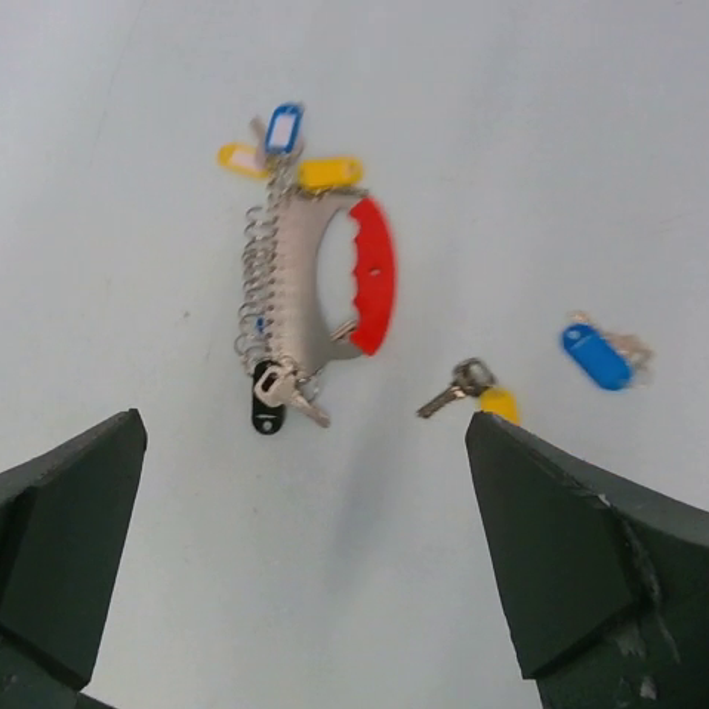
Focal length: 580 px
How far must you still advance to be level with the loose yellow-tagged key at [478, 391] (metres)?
0.134 metres.
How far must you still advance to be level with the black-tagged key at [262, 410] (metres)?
0.135 metres.
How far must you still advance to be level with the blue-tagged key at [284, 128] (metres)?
0.346 metres.
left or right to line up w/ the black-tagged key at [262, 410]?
Left.
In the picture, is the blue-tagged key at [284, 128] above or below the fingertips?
Above.
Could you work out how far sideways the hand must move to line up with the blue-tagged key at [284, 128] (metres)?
Left by 0.019 metres.
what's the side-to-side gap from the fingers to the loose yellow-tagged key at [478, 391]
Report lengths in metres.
Right by 0.108 metres.
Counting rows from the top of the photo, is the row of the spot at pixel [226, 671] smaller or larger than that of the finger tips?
Larger.
